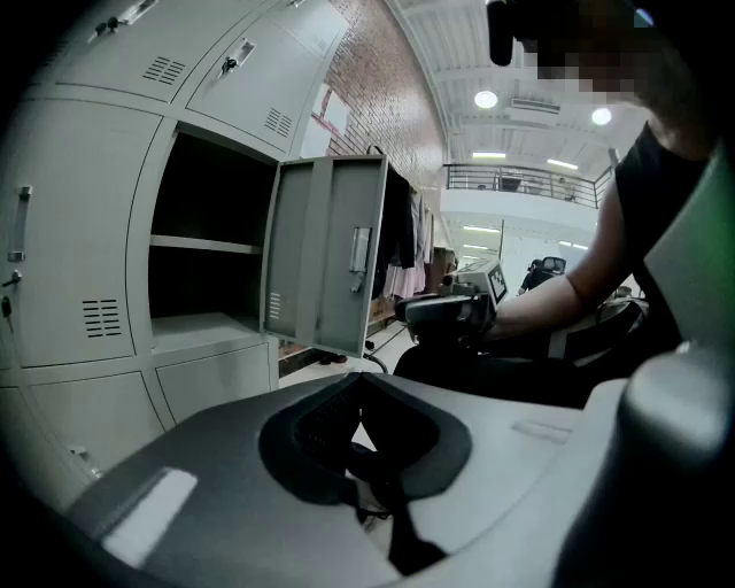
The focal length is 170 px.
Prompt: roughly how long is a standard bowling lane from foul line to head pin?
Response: It's about 18.3 m, or 60 feet.

Prompt: depth of the point at (486, 322)
Response: The point at (486, 322) sits about 22.1 centimeters away.

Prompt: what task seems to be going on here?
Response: Probably something at the open locker, like putting an item in or taking one out, but the photo alone doesn't confirm it.

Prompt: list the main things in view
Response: metal lockers, keys, hanging clothes, person, handheld device, railing, ceiling lights

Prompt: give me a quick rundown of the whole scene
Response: A wide-angle view of a locker area in a large indoor space with a brick wall, hanging clothes and a railed upper level. One grey metal locker stands open and looks empty inside. A person with a blurred face is on the right, holding a device, and there's a smooth grey surface with a black-rimmed opening in the foreground.

Prompt: 18 centimeters: is the grey sheet-metal locker door at (326, 253) farther than that from the camera? (Y/N)
Response: Y

Prompt: Depth to the point at (338, 333), please.
Response: That's 36.2 centimeters.

